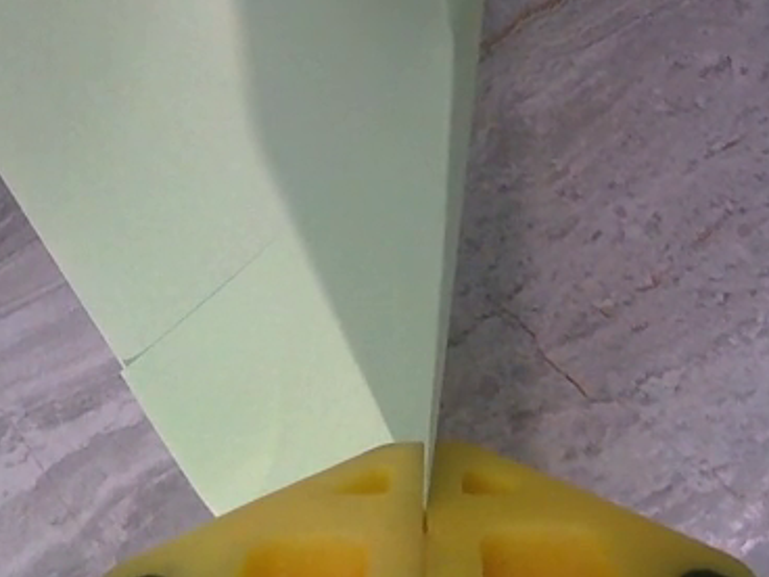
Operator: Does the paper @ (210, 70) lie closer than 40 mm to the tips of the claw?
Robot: no
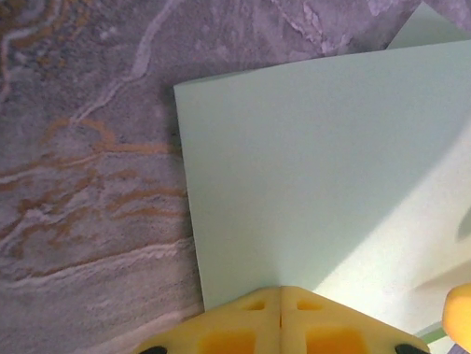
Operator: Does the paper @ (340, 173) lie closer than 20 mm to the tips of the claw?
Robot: no
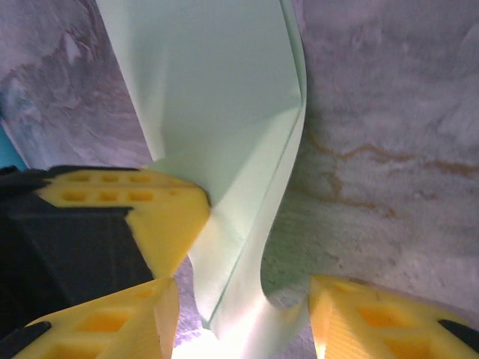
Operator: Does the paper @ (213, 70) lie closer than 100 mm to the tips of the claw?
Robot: yes
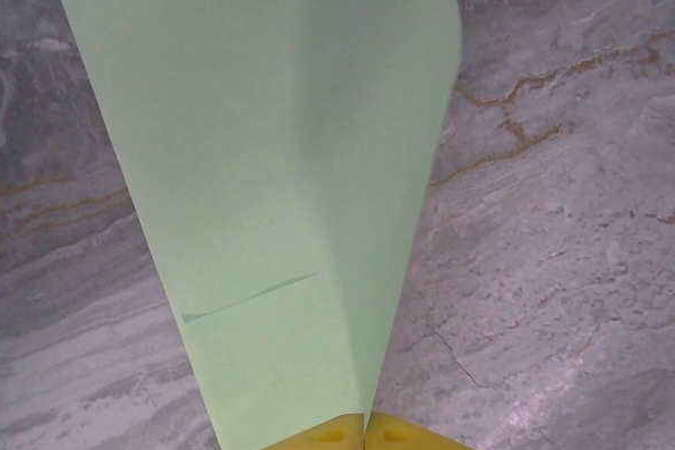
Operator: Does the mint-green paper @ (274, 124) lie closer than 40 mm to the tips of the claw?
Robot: no
